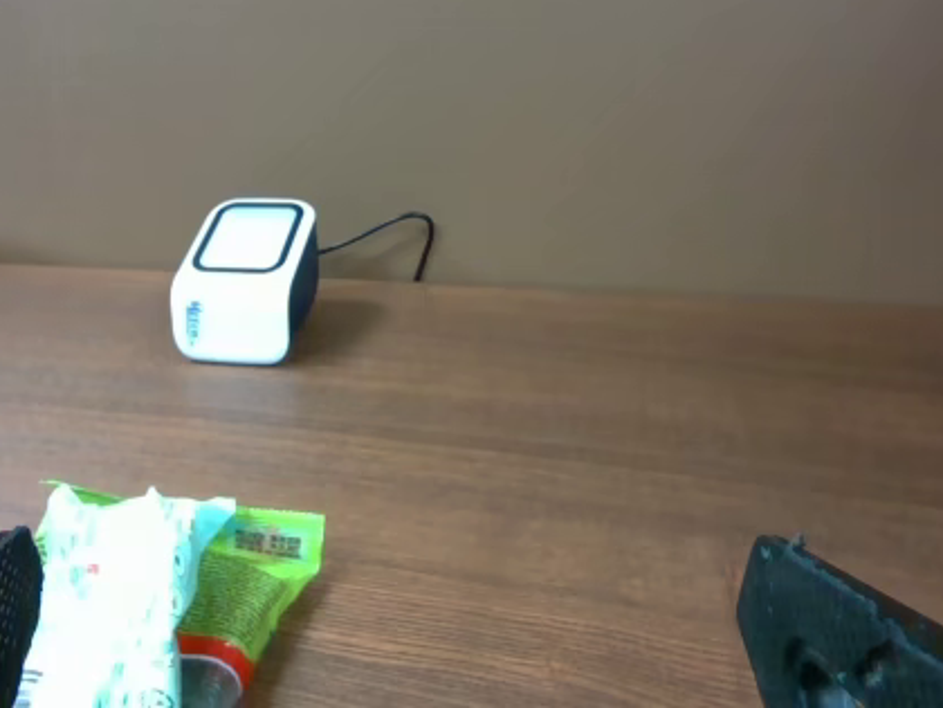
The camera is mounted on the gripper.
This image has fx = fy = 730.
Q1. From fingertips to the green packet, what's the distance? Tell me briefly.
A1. Estimated at 9.7 in.

